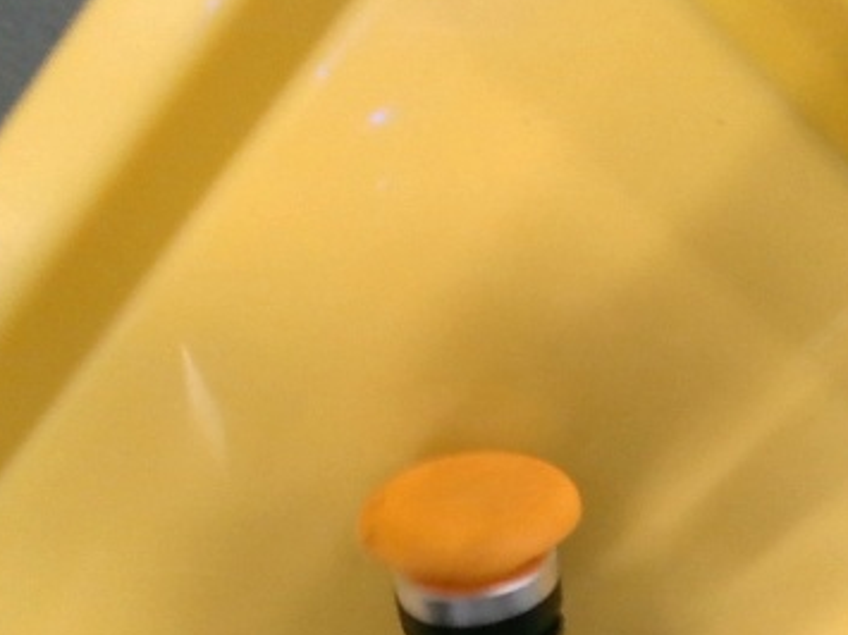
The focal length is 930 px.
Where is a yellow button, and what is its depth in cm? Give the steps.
Pixel: (478, 540)
Edge pixels: (367, 547), (578, 495)
Apparent size = √((578 - 367)² + (547 - 495)²) = 217 px
Real size ≈ 3.6 cm
Depth = focal length × real size / apparent size = 930 × 3.6 / 217 = 15.4 cm
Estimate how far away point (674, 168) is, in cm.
16.1
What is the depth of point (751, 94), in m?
0.158
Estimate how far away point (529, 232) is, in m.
0.162
